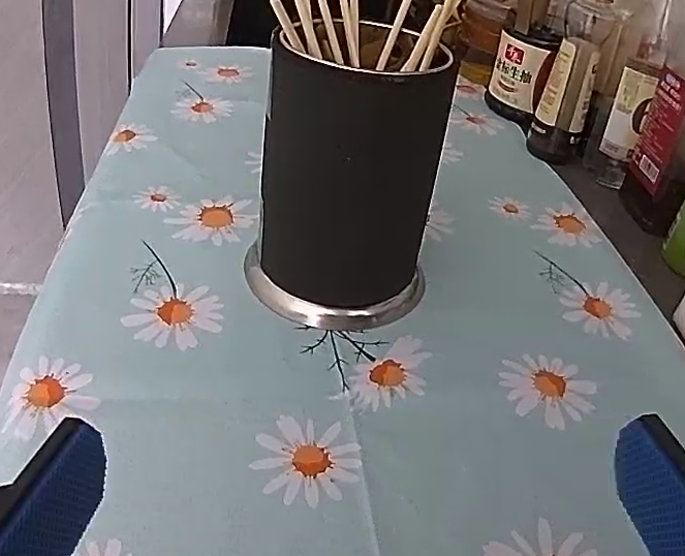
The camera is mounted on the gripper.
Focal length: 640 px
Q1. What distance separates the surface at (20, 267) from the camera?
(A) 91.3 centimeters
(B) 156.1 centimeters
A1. (B)

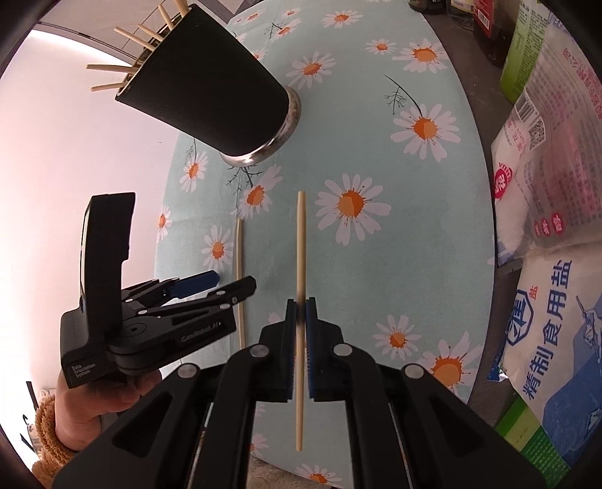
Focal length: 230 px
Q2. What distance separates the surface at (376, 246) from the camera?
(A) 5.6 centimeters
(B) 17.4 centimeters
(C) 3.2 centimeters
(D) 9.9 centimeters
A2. (B)

